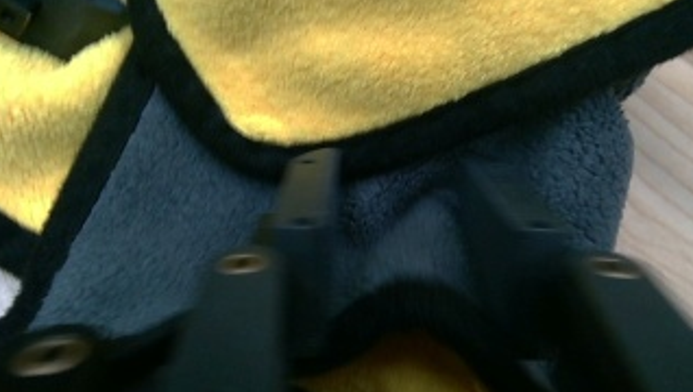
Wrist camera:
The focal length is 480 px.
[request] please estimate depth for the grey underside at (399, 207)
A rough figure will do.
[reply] 10 cm
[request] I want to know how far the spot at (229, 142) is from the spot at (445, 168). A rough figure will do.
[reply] 5 cm
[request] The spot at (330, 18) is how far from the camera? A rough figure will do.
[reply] 9 cm
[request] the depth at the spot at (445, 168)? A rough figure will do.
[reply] 10 cm
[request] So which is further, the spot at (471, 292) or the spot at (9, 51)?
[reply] The spot at (9, 51)
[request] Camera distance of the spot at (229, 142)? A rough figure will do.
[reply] 10 cm
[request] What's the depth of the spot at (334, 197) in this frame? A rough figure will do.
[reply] 9 cm
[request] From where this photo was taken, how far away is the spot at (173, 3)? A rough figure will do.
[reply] 10 cm
